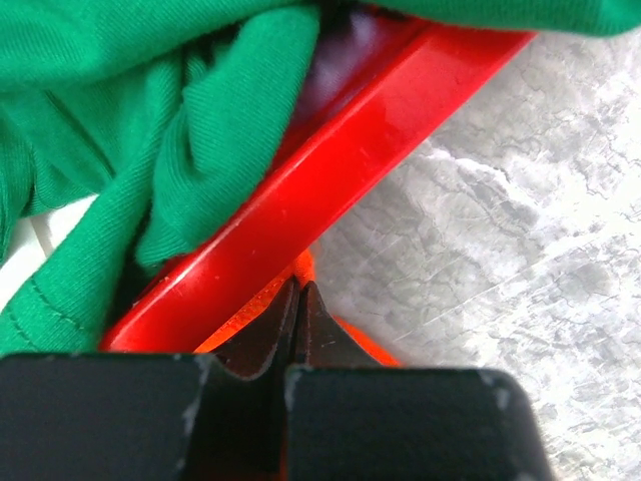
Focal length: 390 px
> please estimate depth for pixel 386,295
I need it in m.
0.157 m
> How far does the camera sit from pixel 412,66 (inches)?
2.6 in
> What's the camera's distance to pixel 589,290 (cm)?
16.3 cm
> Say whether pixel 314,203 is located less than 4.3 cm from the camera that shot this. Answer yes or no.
No
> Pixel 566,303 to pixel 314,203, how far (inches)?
5.7 in
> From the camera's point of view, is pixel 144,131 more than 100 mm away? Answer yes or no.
No
